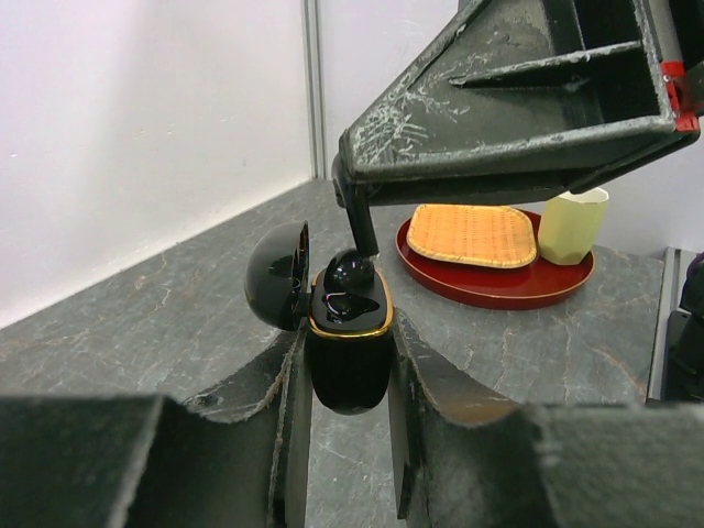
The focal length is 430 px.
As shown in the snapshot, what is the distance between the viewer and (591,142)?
0.348ft

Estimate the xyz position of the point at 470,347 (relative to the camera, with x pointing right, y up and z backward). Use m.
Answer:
(0.134, -0.097, -0.518)

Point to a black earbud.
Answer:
(350, 272)

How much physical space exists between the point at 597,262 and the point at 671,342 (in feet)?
0.67

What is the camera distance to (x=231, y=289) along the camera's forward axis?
62.4 cm

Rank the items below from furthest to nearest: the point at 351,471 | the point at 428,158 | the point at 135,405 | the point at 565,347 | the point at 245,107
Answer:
the point at 245,107 > the point at 565,347 > the point at 351,471 > the point at 428,158 > the point at 135,405

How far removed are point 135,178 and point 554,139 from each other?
71.4 cm

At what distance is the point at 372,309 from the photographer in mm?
115

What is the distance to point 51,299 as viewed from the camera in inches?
24.25

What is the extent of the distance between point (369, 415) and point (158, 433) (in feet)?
1.38

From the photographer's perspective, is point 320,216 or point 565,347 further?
point 320,216

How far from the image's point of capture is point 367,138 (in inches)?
4.18

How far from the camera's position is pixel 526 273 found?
0.64 metres

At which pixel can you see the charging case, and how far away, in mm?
(349, 356), 109 mm

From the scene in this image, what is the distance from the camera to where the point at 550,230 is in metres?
0.64

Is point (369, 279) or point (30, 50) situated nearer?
point (369, 279)

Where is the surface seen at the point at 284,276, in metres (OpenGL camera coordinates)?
(-0.018, -0.003, -0.105)

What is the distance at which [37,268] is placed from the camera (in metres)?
0.60

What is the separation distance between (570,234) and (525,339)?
194 millimetres
